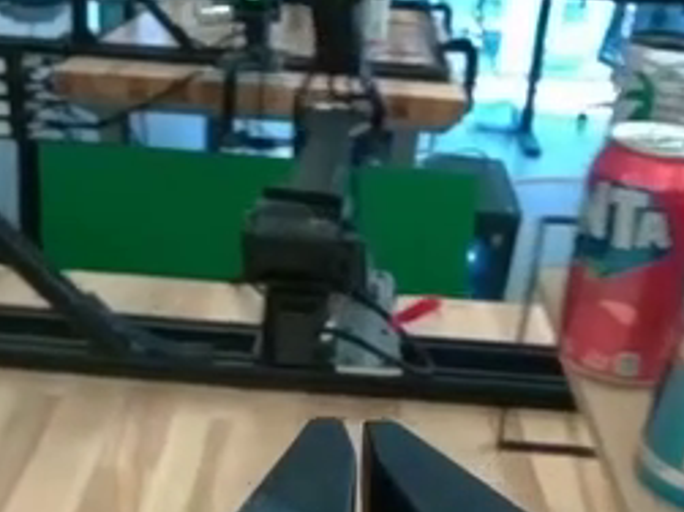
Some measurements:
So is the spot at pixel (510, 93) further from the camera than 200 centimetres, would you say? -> yes
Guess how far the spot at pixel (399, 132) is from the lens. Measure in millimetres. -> 1696 millimetres
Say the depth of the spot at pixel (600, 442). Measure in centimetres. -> 41.1 centimetres
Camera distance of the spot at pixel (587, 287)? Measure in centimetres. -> 44.2 centimetres
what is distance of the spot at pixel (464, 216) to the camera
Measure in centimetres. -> 168.7 centimetres
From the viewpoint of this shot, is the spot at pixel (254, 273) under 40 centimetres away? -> no
